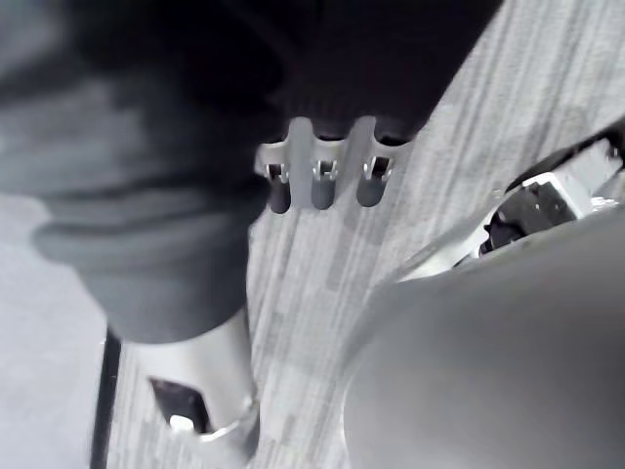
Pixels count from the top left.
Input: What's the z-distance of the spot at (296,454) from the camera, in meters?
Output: ~0.710 meters
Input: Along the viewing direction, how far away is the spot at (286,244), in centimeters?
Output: ~68.1 centimeters
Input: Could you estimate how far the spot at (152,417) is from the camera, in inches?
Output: ~36.5 inches
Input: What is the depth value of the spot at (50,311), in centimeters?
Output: ~72.7 centimeters
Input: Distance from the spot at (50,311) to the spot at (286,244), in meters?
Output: ~0.621 meters
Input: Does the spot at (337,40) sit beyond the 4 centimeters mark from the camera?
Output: Yes
